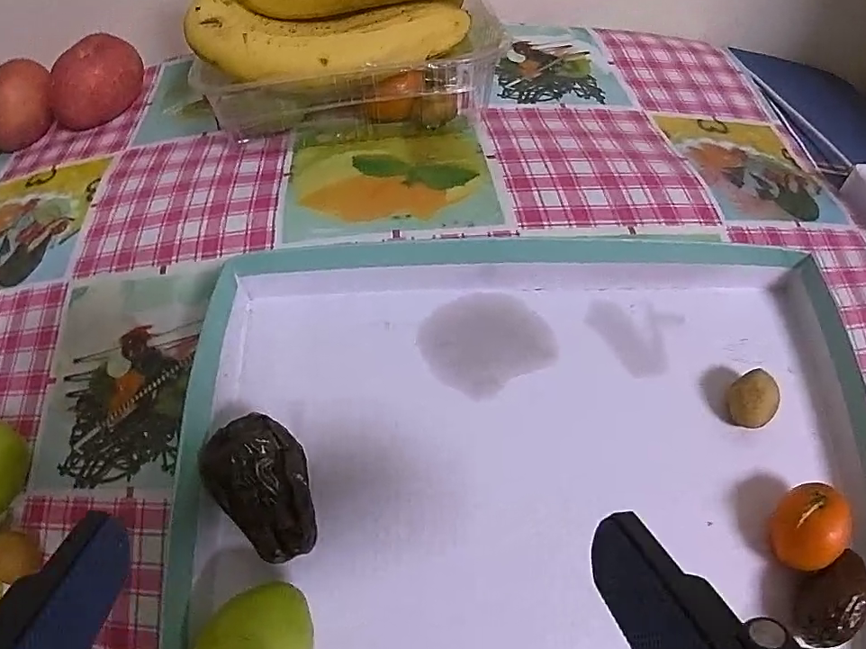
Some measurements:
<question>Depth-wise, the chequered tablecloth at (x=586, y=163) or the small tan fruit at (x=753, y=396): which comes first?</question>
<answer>The small tan fruit</answer>
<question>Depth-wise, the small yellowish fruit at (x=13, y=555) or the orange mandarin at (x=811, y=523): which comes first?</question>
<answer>The orange mandarin</answer>
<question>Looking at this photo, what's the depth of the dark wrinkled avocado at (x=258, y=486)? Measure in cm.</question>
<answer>18.6 cm</answer>
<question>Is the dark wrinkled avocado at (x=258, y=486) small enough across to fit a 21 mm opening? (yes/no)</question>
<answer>No</answer>
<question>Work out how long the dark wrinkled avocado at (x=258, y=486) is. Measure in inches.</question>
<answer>2.1 in</answer>
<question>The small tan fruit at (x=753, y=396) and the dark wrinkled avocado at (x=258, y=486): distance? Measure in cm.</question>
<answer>19.9 cm</answer>
